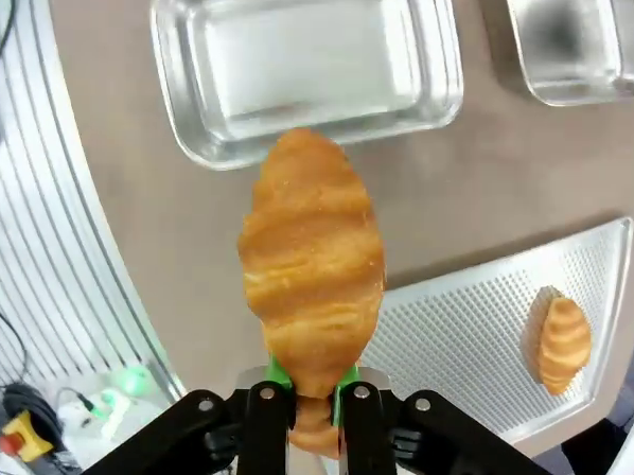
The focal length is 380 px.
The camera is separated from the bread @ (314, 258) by 108 mm.
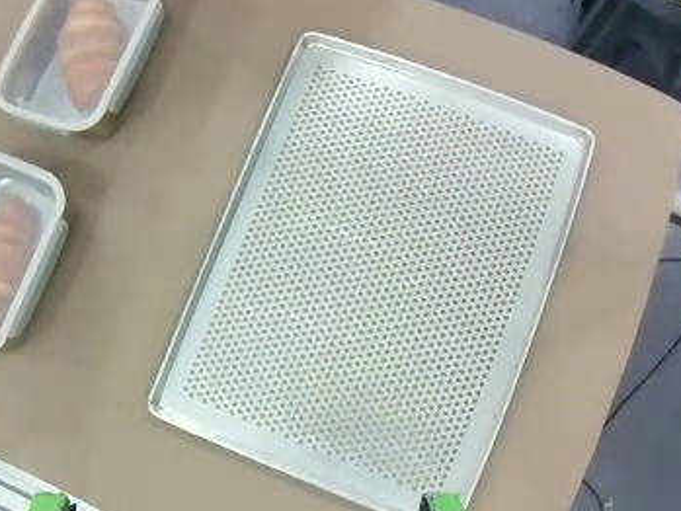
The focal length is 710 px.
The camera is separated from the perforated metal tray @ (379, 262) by 655 mm.
